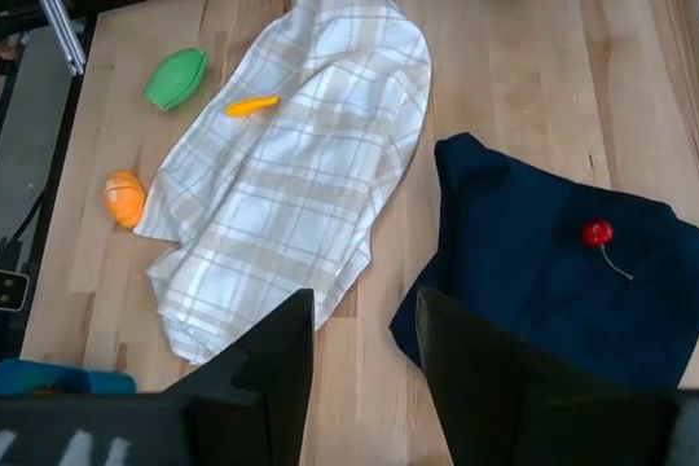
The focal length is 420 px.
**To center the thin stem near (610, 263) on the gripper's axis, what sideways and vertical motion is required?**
21.2 cm right; 8.5 cm down

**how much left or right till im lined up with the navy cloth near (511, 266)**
13.5 cm right

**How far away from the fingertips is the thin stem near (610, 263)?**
31.0 cm

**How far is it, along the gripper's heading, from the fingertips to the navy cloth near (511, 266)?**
21.3 cm

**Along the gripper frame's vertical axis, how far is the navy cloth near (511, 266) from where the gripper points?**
8.9 cm down

